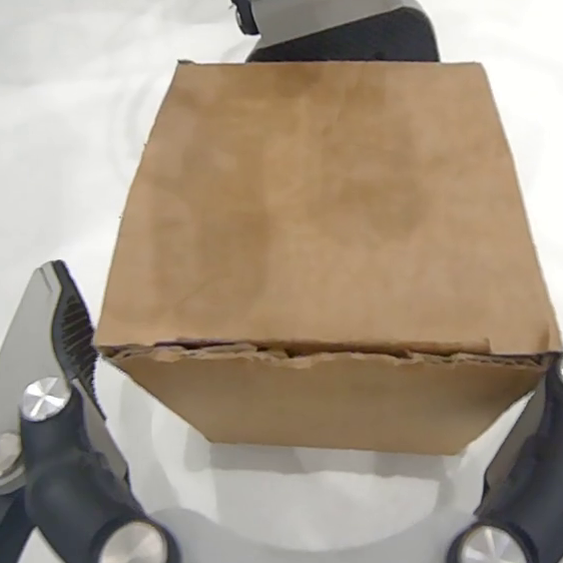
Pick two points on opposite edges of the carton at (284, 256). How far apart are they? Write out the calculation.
Real span ≈ 7.8 cm
Edges: (113, 254), (538, 259)
Span in pixels = √((538 − 113)² + (259 − 254)²) = 425 px
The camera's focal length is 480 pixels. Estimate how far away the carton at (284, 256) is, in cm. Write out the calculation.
Depth = focal length × real span / span in pixels = 480 × 7.8 / 425 = 8.8 cm
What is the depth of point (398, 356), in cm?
8.4
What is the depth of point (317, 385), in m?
0.097
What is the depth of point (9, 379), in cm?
8.7
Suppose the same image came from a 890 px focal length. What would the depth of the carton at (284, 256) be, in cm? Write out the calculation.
Depth = focal length × real span / span in pixels = 890 × 7.8 / 425 = 16.3 cm
